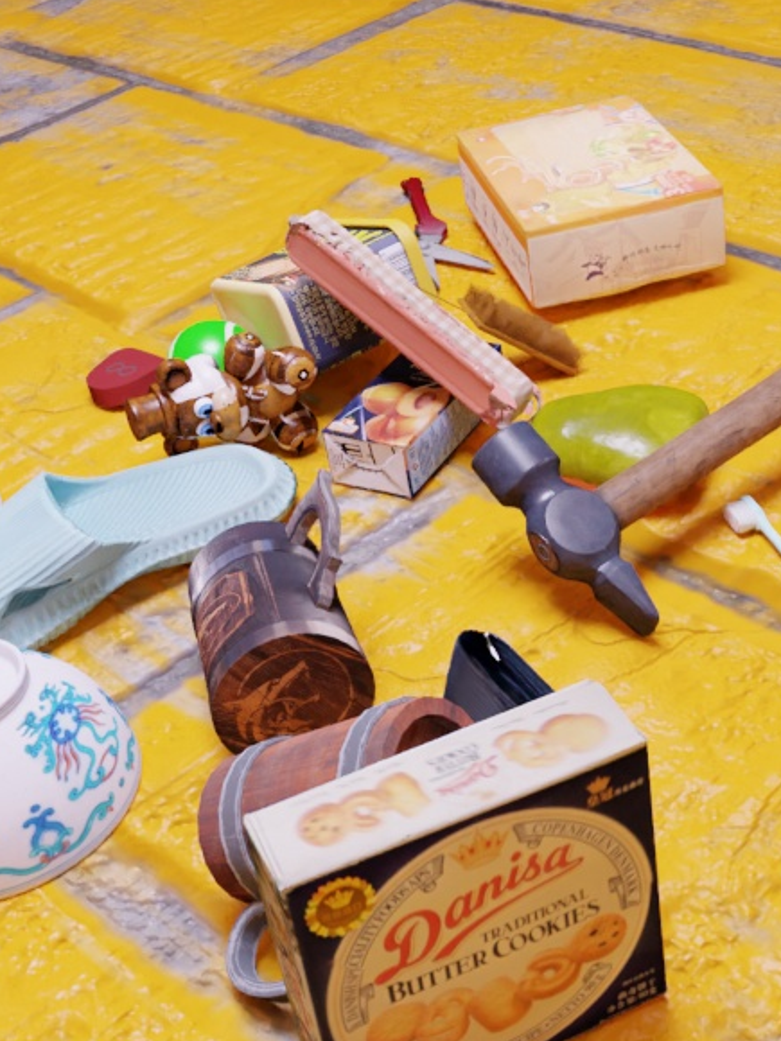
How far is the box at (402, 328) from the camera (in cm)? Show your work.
Opposite edges: (289, 219), (530, 416)
True size parallel to the image plane ≈ 18.9 cm
Size in pixels = sqrt((530 - 289)^2 + (416 - 219)^2) = 311 px
Focal length ≈ 1650 px
Distance = focal length * true size / size in pixels = 1650 * 18.9 / 311 = 100.3 cm
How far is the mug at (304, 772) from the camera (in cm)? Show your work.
Opposite edges: (441, 698), (242, 995)
True size parallel to the image plane ≈ 15.0 cm
Size in pixels = sqrt((441 - 242)^2 + (995 - 698)^2) = 358 px
Distance = focal length * true size / size in pixels = 1650 * 15.0 / 358 = 69.1 cm
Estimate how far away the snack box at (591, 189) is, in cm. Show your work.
Opposite edges: (479, 226), (711, 174)
True size parallel to the image plane ≈ 17.5 cm
Size in pixels = sqrt((711 - 479)^2 + (226 - 174)^2) = 238 px
Distance = focal length * true size / size in pixels = 1650 * 17.5 / 238 = 121.3 cm
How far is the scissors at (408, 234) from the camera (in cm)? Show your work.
Opposite edges: (407, 178), (485, 273)
True size parallel to the image plane ≈ 9.7 cm
Size in pixels = sqrt((485 - 407)^2 + (273 - 178)^2) = 123 px
Distance = focal length * true size / size in pixels = 1650 * 9.7 / 123 = 130.1 cm
